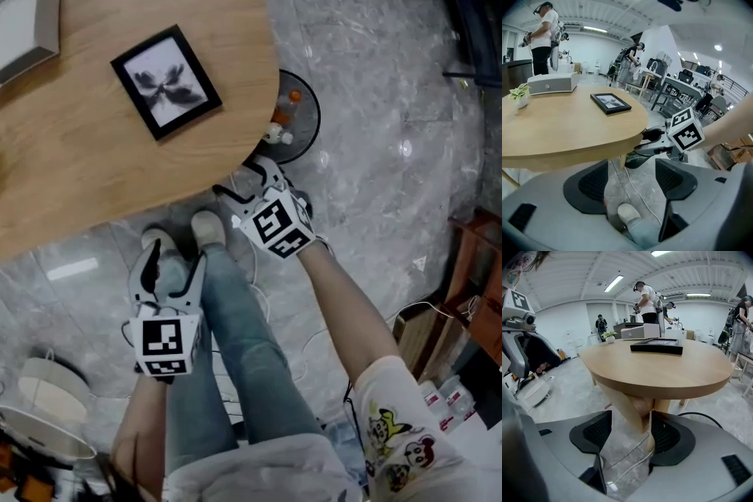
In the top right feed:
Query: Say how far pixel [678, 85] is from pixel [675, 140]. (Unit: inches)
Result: 52.2 in
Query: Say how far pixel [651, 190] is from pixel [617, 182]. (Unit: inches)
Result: 10.1 in
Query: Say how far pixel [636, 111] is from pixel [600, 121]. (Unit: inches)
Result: 6.1 in
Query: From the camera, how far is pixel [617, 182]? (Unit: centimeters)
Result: 43.8 cm
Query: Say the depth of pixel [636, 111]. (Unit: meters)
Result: 0.296 m
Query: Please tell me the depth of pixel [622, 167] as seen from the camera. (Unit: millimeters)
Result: 504 mm
